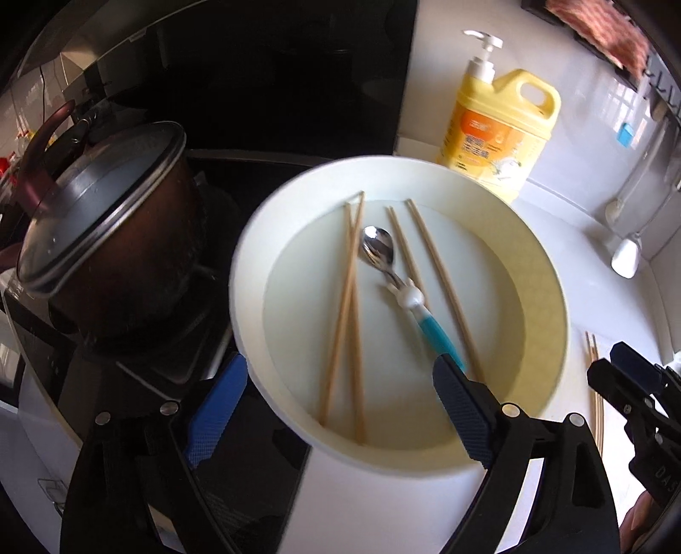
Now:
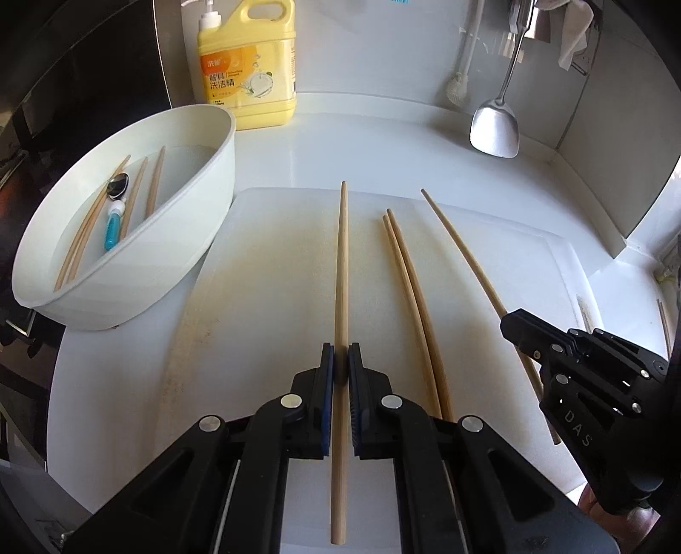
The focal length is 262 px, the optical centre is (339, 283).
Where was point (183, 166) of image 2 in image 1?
[459, 252]
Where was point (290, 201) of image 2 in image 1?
hidden
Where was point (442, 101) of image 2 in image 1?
[599, 216]
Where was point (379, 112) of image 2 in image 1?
[558, 212]
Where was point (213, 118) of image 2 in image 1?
[499, 215]
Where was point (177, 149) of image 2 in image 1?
[431, 213]
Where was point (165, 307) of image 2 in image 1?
hidden
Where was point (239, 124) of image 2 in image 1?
hidden
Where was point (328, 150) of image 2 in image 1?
hidden
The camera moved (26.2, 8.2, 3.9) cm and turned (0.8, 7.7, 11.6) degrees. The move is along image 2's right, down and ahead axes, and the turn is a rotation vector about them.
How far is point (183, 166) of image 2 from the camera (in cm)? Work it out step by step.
Same point in image 1: (459, 252)
Lens distortion: too large to triangulate
Depth by eye ~ 23.7 cm
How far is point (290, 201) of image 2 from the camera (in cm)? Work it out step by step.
Same point in image 1: hidden, so can't triangulate
Depth by eye ~ 22.2 cm
